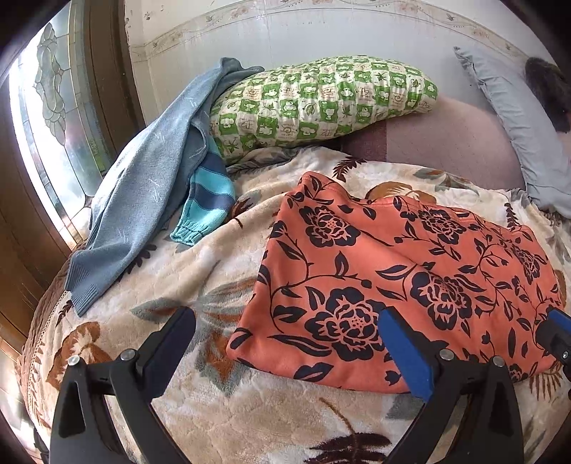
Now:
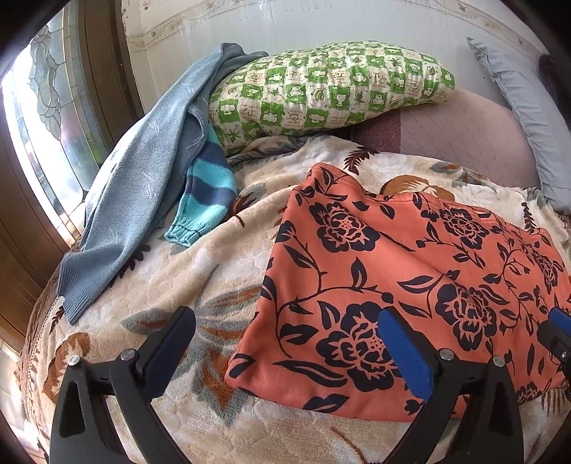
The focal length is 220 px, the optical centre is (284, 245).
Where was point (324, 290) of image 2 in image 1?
[311, 277]
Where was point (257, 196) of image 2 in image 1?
[254, 201]
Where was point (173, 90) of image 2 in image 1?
[176, 102]
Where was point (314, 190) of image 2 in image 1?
[304, 195]
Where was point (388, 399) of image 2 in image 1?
[369, 369]
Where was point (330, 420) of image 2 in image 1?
[319, 391]
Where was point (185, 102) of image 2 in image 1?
[188, 115]
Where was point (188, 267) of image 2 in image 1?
[193, 262]
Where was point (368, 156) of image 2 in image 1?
[355, 165]
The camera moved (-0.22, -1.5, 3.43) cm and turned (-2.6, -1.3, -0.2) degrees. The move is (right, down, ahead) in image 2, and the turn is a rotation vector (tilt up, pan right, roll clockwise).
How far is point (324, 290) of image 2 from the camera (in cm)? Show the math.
In image 1: (311, 277)
Lens distortion: small
With the camera's turn undone = (311, 277) rotated by (2.6, 1.3, 0.2) degrees = (316, 267)
Parallax in y = 267 - 290 = -23 px
Pixels from centre = 267 - 245 = 22 px
Depth = (focal length * move down - pixels from centre * move ahead) / parallax = (220 * (-1.5) - 22 * 3.43) / (-23) = (-330 - 75.46) / (-23) = -405.46 / (-23) = 17.6 cm
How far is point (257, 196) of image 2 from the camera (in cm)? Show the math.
In image 1: (254, 201)
Lens distortion: small
With the camera's turn undone = (254, 201) rotated by (2.6, 1.3, 0.2) degrees = (259, 191)
Parallax in y = 191 - 196 = -5 px, too small to triangulate
Estimated depth ~ 30.5 cm
